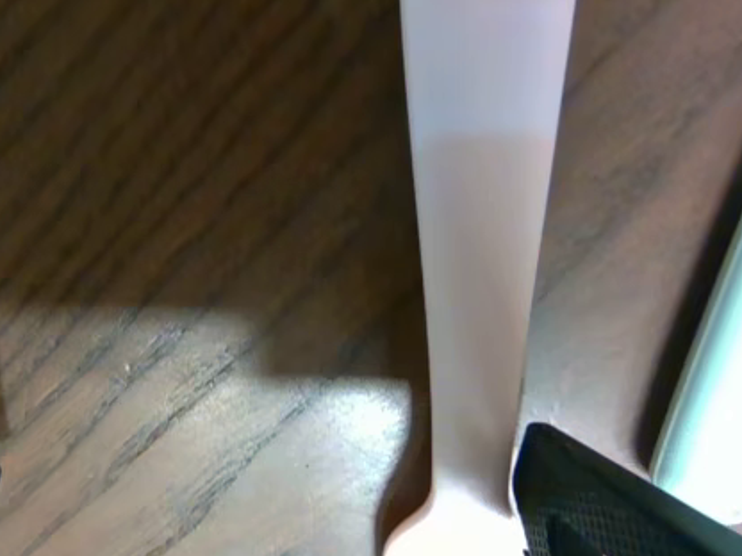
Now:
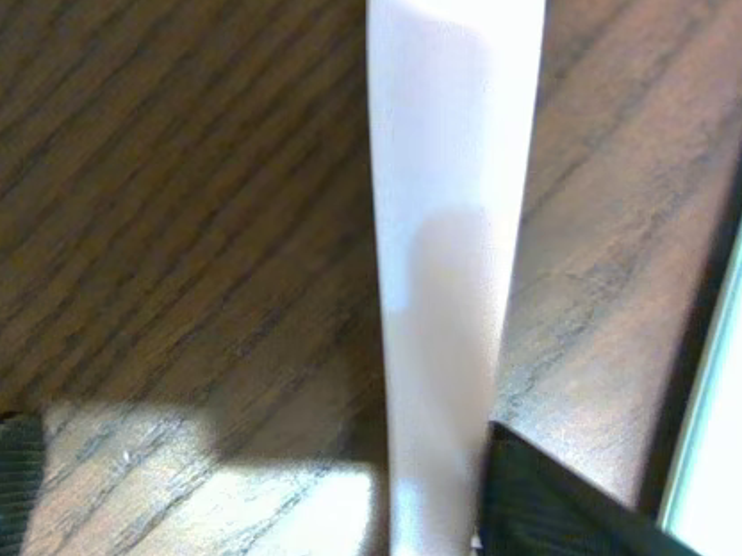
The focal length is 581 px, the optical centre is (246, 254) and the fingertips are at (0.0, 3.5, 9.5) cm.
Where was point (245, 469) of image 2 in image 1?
[249, 379]
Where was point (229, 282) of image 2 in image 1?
[231, 187]
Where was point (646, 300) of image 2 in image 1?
[670, 205]
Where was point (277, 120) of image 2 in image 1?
[282, 6]
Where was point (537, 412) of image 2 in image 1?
[550, 322]
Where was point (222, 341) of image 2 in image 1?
[224, 250]
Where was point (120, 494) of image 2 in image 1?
[122, 406]
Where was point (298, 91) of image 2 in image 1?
out of view
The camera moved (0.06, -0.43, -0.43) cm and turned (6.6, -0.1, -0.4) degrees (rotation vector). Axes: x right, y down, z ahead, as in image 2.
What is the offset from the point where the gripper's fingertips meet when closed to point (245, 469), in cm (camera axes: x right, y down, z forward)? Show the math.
Same point in image 1: (249, 379)
Lens distortion: small
Corrected for the turn = (249, 379) rotated by (-6.6, 0.1, 0.4) degrees = (249, 451)
Shift in y = 451 - 469 = -18 px
Pixels from centre = 451 - 254 = 197 px
Depth = (focal length × move down - pixels from centre × move ahead) / shift = (581 × (-0.43) - 197 × (-0.43)) / (-18) = (-249.83 - (-84.71)) / (-18) = -165.12 / (-18) = 9.2 cm
Right of the camera = (x - centre x) × depth / focal length = (245 - 246) × 9.2 / 581 = 0.0 cm
Down from the camera = (y - centre y) × depth / focal length = (469 - 254) × 9.2 / 581 = 3.4 cm
From the fingertips = (right, down, depth) - fingertips = (0.0, 3.4, 9.2) - (0.0, 3.5, 9.5) = (0.0, -0.1, -0.3) cm
Between the fingers? yes
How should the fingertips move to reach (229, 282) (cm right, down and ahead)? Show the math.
Same point in image 1: (231, 187)
Lens distortion: small
Corrected for the turn = (231, 187) rotated by (-6.6, 0.1, 0.4) degrees = (232, 254)
Shift in y = 254 - 282 = -28 px
Pixels from centre = 254 - 254 = 0 px
Depth = (focal length × move down - pixels from centre × move ahead) / shift = (581 × (-0.43) - 0 × (-0.43)) / (-28) = (-249.83 - 0) / (-28) = -249.83 / (-28) = 8.9 cm
Right of the camera = (x - centre x) × depth / focal length = (229 - 246) × 8.9 / 581 = -0.3 cm
Down from the camera = (y - centre y) × depth / focal length = (282 - 254) × 8.9 / 581 = 0.4 cm
From the fingertips = (right, down, depth) - fingertips = (-0.3, 0.4, 8.9) - (0.0, 3.5, 9.5) = (-0.3, -3.1, -0.6) cm
Between the fingers? no
